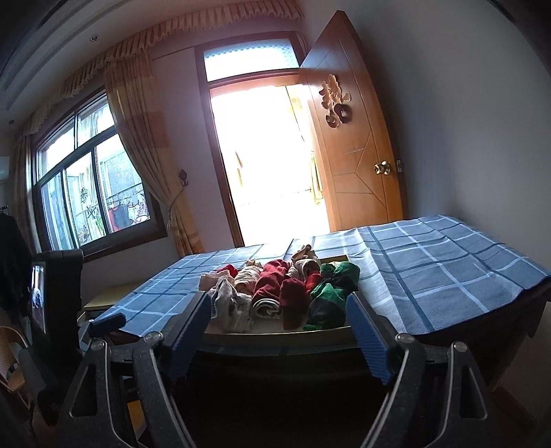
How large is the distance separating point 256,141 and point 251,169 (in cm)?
39.0

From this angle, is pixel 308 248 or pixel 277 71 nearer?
pixel 308 248

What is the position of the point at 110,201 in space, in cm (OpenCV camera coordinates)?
(-141.3, -30.4, 135.2)

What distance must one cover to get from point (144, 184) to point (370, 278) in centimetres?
151.5

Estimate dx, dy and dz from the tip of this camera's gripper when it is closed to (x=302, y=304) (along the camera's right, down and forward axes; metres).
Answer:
(0.034, 0.062, 0.173)

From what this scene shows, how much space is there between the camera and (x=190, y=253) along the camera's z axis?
4.255 ft

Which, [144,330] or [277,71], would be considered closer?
[144,330]

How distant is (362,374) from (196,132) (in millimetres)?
1516

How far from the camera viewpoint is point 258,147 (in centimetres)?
229.4

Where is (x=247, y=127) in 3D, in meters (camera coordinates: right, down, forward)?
(-0.355, -1.247, 2.177)

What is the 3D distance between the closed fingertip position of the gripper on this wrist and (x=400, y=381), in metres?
0.089

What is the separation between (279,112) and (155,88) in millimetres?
1694

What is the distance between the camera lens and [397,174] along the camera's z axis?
0.742 m

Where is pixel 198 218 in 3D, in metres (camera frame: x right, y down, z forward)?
(-0.540, -0.127, 1.374)

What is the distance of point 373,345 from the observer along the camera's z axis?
3.10 inches

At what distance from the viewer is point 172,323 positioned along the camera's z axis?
0.080 m

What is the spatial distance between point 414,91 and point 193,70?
1.455 meters

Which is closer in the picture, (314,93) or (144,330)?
(144,330)

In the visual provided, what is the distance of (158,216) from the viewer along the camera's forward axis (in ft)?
4.345

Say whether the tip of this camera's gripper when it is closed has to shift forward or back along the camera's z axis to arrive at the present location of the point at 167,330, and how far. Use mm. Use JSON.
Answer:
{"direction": "back", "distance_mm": 54}

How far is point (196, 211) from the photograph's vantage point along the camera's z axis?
1.363 meters

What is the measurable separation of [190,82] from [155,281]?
1.392m

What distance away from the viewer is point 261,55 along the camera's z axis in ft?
3.944

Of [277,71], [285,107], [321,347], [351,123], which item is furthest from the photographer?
[285,107]

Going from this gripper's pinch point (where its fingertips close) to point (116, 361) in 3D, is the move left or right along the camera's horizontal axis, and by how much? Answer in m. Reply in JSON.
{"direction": "left", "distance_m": 0.064}

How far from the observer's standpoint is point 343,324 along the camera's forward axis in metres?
0.249

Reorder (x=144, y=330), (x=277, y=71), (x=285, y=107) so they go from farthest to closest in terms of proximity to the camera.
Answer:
(x=285, y=107)
(x=277, y=71)
(x=144, y=330)
